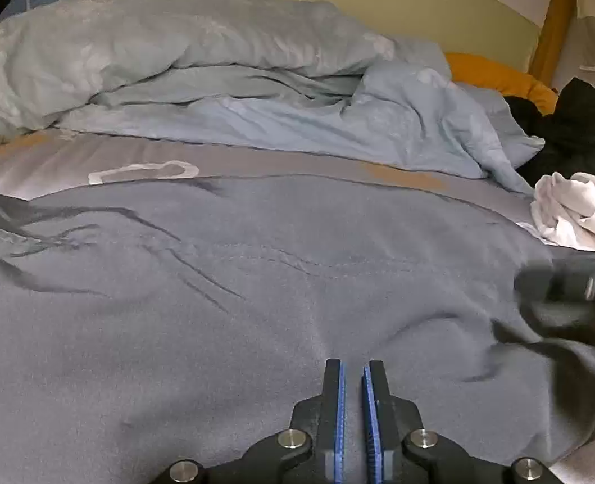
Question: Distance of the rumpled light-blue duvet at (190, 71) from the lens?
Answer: Approx. 50.9cm.

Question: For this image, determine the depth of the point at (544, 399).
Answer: Approx. 11.4cm.

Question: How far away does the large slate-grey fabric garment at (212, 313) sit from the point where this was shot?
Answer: Approx. 14.0cm.

